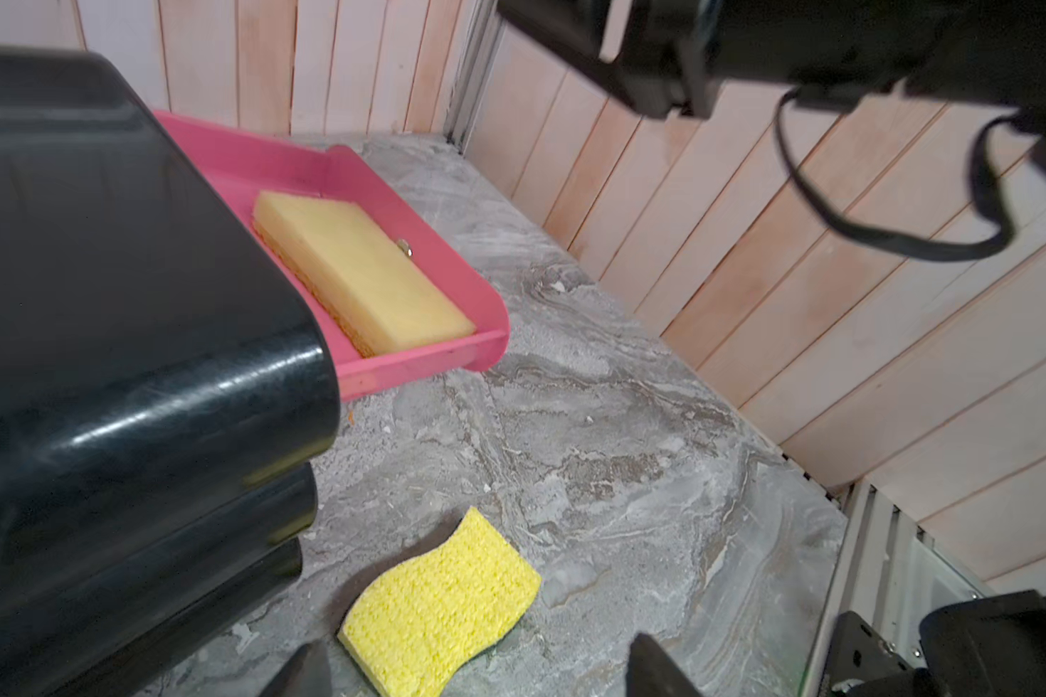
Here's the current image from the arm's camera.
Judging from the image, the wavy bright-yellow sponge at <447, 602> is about 10.6cm long.
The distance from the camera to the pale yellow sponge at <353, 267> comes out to 22.7cm.
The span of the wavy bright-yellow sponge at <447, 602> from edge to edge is 6.3cm.
